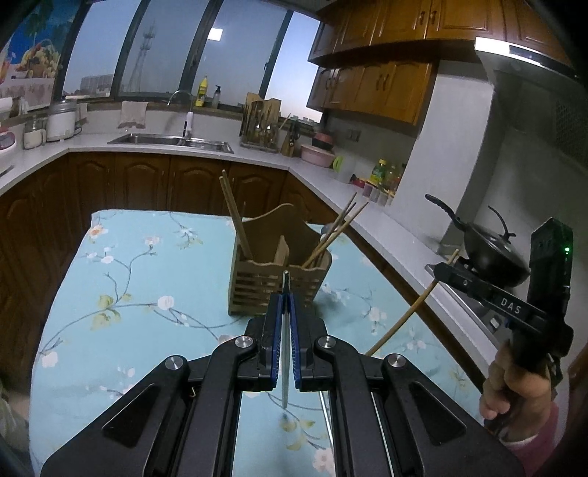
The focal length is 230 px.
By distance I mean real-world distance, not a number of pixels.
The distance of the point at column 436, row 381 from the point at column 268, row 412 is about 13.4 inches.
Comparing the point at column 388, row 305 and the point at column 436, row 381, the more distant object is the point at column 388, row 305.
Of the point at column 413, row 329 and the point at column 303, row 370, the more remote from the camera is the point at column 413, row 329.
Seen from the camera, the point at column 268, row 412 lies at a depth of 9.2 inches.
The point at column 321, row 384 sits 2.4 inches from the camera.
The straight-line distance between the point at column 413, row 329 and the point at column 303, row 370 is 19.9 inches.
